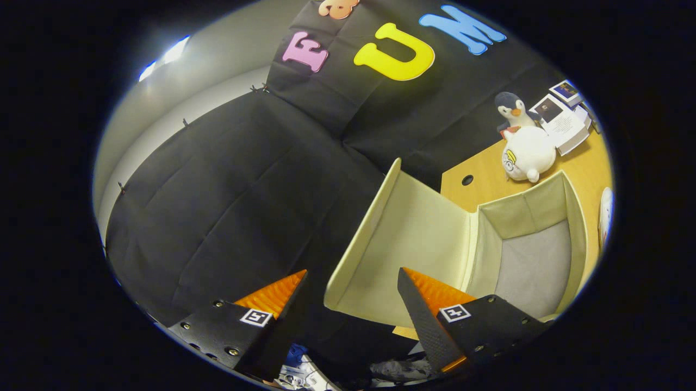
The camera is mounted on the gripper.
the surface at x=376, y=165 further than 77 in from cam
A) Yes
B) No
B
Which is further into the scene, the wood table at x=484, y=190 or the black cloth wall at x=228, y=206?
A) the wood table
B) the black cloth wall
B
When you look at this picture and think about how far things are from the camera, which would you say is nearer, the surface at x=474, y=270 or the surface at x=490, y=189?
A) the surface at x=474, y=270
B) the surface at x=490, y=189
A
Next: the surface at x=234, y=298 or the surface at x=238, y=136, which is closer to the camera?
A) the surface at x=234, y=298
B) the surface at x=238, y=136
A
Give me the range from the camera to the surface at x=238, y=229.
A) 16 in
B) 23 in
B
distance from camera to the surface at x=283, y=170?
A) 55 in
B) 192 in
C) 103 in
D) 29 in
D
